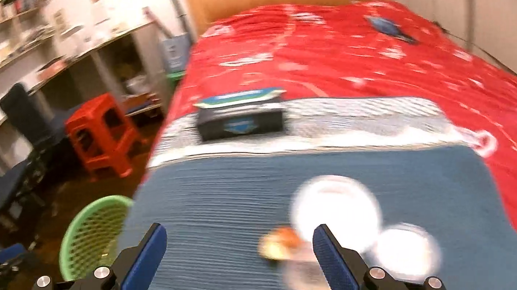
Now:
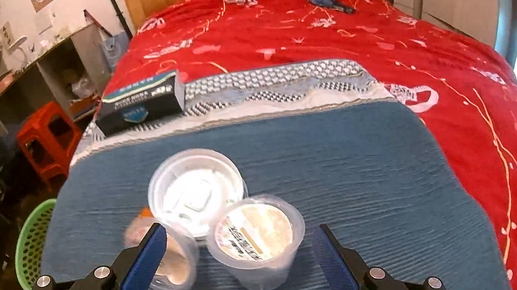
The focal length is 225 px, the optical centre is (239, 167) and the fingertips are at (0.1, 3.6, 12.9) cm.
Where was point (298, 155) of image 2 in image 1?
[401, 189]
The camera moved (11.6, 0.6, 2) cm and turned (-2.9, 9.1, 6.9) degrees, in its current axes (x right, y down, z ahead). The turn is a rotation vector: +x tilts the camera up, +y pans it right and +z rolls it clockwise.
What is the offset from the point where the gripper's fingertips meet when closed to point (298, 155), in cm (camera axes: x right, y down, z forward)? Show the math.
Match in image 1: (401, 189)
Lens distortion: too large to triangulate
Depth ~ 25.9 cm
Right of the camera = (x - centre x) * depth / focal length = (298 - 239) * 25.9 / 225 = 6.8 cm
Down from the camera = (y - centre y) * depth / focal length = (155 - 167) * 25.9 / 225 = -1.4 cm
From the fingertips = (right, down, depth) - fingertips = (6.8, -1.4, 25.9) - (0.1, 3.6, 12.9) = (6.7, -5.0, 13.0) cm
Between the fingers? no
